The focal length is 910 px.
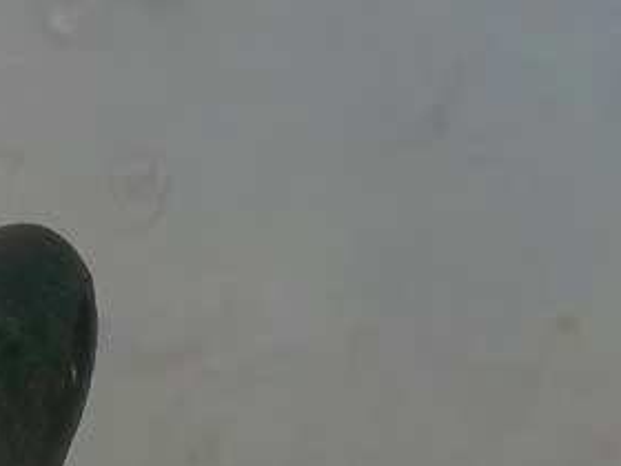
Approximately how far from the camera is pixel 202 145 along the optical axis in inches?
16.54

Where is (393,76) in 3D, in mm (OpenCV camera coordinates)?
(38, -71, 411)

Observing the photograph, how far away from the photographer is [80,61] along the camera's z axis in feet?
1.303

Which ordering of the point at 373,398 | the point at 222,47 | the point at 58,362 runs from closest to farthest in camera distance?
the point at 58,362
the point at 222,47
the point at 373,398

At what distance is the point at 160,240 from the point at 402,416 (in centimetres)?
17.3

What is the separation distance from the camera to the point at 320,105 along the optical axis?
0.415 metres

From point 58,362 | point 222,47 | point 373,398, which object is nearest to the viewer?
point 58,362

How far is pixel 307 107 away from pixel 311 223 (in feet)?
0.196

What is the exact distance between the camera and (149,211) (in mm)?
434

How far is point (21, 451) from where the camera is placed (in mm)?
78

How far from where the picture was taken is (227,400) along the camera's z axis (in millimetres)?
493

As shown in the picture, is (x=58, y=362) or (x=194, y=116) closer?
(x=58, y=362)

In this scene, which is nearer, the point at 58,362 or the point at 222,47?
the point at 58,362

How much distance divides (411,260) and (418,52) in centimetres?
10.9

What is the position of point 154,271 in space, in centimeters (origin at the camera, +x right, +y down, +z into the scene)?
(-7.8, 2.0, 45.0)

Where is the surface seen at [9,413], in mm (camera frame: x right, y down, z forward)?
(-25, 15, 75)

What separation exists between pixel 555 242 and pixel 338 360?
13.0 centimetres

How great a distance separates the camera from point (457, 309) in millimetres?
475

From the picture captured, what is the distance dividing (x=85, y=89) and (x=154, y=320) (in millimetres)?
126

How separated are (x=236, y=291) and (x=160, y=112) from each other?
4.03 inches

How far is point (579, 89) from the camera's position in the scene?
421 millimetres

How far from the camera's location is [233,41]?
0.398 meters
